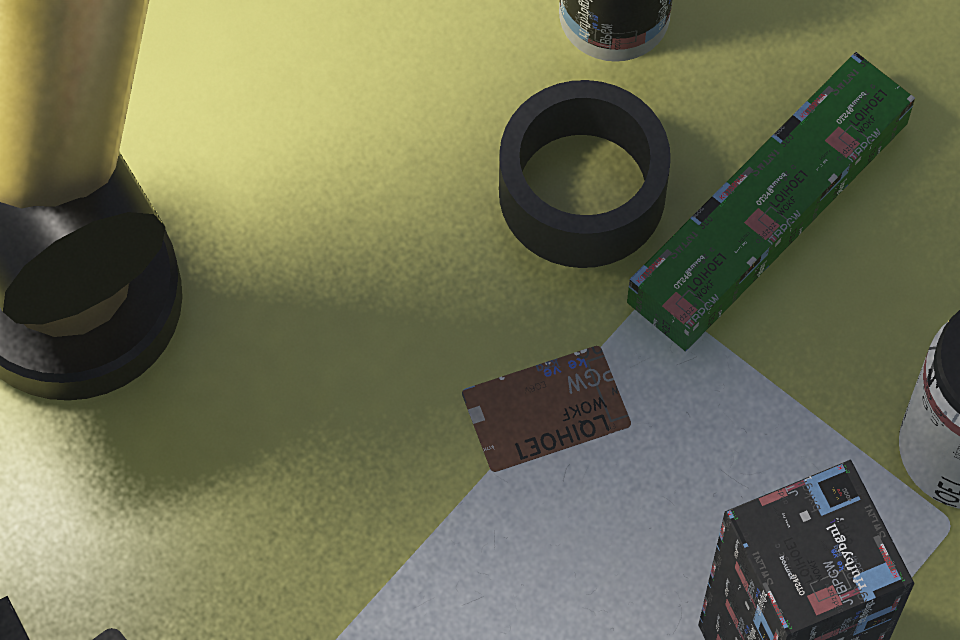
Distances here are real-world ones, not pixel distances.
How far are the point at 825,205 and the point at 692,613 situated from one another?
26.4cm

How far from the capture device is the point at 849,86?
1.725 meters

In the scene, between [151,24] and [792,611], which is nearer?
[792,611]

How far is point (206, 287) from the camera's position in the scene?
1.713 meters

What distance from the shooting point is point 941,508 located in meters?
1.660

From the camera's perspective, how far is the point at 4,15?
1405mm

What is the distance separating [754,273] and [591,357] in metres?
0.107

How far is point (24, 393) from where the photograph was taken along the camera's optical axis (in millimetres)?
1687

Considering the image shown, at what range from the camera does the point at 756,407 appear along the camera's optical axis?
168.3 centimetres

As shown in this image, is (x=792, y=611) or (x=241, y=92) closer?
(x=792, y=611)

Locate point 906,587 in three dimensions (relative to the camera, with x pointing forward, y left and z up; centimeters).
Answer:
(144.2, -21.1, -13.2)

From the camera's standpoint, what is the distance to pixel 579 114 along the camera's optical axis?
5.669 feet

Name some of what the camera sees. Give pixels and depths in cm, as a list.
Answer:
- card (546,408): 168.2 cm

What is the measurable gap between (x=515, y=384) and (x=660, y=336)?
9.0 centimetres

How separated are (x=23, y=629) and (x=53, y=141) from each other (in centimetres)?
27.2

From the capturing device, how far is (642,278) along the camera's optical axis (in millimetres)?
1676

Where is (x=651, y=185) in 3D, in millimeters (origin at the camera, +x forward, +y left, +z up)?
(1686, -99, 78)

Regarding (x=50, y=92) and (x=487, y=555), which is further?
(x=487, y=555)
